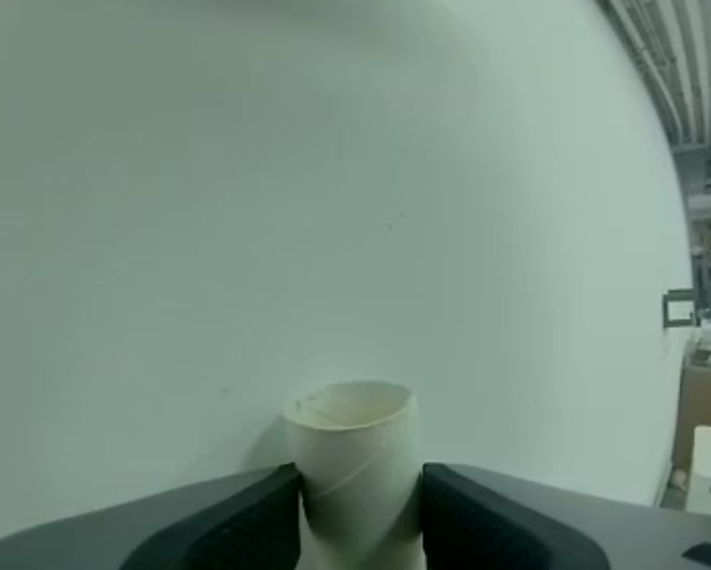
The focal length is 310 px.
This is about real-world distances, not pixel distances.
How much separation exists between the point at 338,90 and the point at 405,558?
18.6cm

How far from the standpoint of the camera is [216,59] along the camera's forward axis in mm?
102

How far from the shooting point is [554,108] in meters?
0.22

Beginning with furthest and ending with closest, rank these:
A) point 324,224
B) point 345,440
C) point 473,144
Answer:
point 473,144 → point 324,224 → point 345,440

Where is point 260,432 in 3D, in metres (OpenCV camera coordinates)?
(-0.034, 0.052, 0.100)

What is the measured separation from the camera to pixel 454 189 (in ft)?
0.52

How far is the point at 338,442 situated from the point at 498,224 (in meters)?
0.15

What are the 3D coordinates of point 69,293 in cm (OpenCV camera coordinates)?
(-8.5, 0.0, 7.5)

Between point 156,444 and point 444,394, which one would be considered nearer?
point 156,444

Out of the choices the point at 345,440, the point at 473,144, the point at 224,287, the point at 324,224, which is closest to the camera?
the point at 345,440

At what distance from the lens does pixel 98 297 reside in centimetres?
7.9

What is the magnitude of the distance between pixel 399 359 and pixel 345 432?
6.3 centimetres

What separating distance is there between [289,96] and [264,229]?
5.7 centimetres

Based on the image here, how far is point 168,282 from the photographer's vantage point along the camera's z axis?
0.297ft

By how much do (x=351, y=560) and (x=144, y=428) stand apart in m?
0.08

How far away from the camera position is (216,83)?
102 millimetres

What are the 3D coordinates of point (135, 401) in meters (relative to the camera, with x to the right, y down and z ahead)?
(-0.068, 0.034, 0.081)

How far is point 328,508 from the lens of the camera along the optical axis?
7.9 cm

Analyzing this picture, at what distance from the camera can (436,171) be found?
0.15 metres

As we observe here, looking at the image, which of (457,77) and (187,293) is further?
(457,77)

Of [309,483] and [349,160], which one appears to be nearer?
[309,483]

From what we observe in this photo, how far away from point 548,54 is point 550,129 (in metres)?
0.10

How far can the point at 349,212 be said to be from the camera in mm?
128
